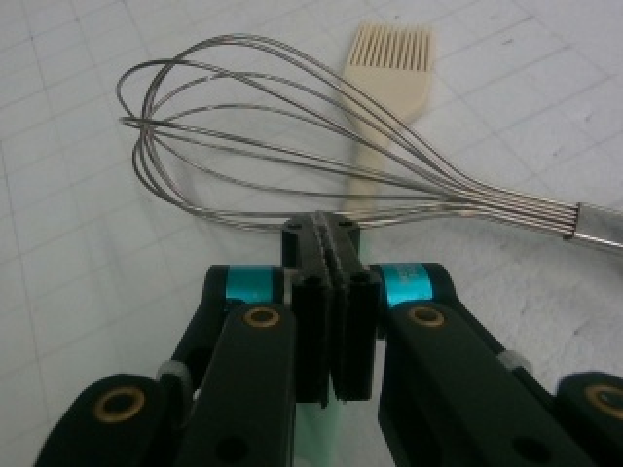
I'm wondering how far pixel column 612, row 115 is from pixel column 88, row 135. Answer in centimeters.

Approx. 19.0 centimeters

How far off is pixel column 542, row 312 from pixel column 540, row 143 in centimeters?

Approx. 5.9 centimeters

Figure out whether pixel column 542, row 312 or pixel column 88, row 135 is nearer the camera.

Pixel column 542, row 312

Any idea how far pixel column 182, row 39 is from pixel column 312, row 378 in centimeters?

Approx. 16.4 centimeters

distance from camera to pixel column 612, row 115 in centimeters?

Approx. 15.0 centimeters

From where the camera sits, does pixel column 182, row 39 lie nearer than pixel column 45, row 327?

No

